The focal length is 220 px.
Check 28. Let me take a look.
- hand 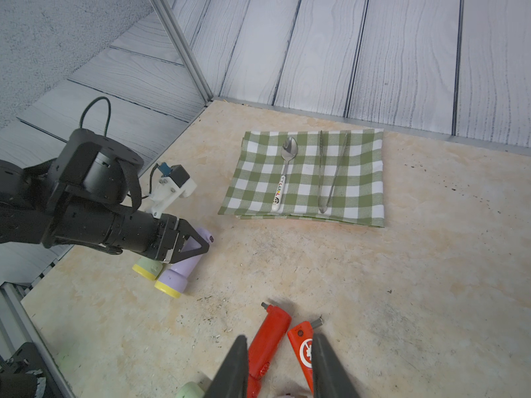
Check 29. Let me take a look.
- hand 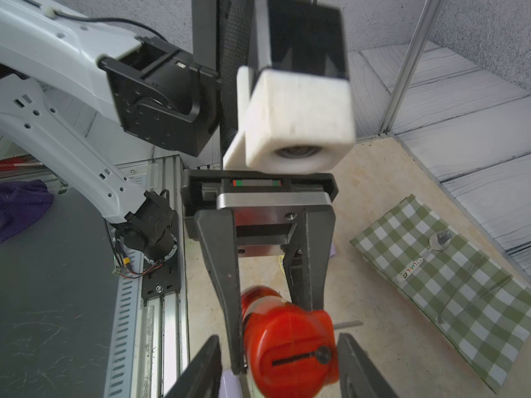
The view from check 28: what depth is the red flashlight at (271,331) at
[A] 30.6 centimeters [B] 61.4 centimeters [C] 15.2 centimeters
A
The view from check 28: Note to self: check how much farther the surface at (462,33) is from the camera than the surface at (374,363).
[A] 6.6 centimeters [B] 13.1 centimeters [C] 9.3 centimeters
A
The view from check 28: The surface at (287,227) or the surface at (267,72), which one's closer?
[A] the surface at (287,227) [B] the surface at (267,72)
A
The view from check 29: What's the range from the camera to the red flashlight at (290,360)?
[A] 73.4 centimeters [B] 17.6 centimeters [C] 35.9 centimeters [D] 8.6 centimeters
D
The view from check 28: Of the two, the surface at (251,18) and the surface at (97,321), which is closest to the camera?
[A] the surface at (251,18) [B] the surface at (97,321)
B
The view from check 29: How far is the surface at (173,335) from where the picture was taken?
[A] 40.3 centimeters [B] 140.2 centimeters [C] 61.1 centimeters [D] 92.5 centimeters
A
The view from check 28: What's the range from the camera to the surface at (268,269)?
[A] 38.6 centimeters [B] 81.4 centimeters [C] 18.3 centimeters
A
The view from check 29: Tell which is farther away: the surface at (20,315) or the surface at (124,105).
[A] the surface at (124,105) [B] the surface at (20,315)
B
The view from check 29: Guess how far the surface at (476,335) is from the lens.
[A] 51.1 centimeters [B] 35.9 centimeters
B
